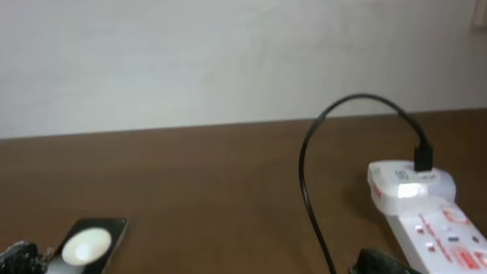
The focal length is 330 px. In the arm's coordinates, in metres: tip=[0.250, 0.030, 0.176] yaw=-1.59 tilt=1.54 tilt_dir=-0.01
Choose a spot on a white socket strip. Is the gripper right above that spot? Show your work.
White socket strip: pixel (449, 252)
Spot straight below the gripper: below the picture
Offset right in the picture ≈ 0.193 m
Offset up in the picture ≈ 0.142 m
Picture right, in the arm's axes = (cos(yaw), sin(yaw)) = (cos(-1.59), sin(-1.59)) = (-0.019, -1.000)
Picture up, in the arm's axes = (-sin(yaw), cos(yaw)) = (1.000, -0.019)
Move = offset right × picture right + offset up × picture up = 0.193 × (-0.019, -1.000) + 0.142 × (1.000, -0.019) = (0.138, -0.196) m
New position = tip + move = (0.250, 0.030) + (0.138, -0.196) = (0.388, -0.166) m
Distance to move = √(0.138² + (-0.196)²) = 0.240 m
Lined up (within 0.02 m)? 0.240 ≥ 0.02, so no
